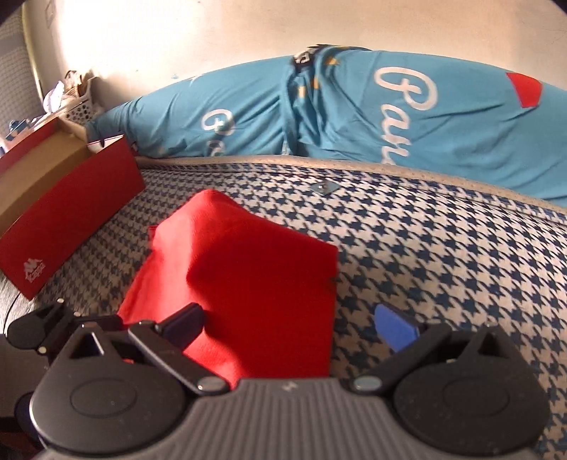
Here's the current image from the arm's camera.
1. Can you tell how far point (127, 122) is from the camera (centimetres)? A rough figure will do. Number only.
55
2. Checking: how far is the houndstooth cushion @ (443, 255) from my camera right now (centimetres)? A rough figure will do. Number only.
22
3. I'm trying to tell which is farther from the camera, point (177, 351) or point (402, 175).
point (402, 175)
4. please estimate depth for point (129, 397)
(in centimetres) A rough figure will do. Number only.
4
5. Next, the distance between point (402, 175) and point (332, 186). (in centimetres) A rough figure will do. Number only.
9
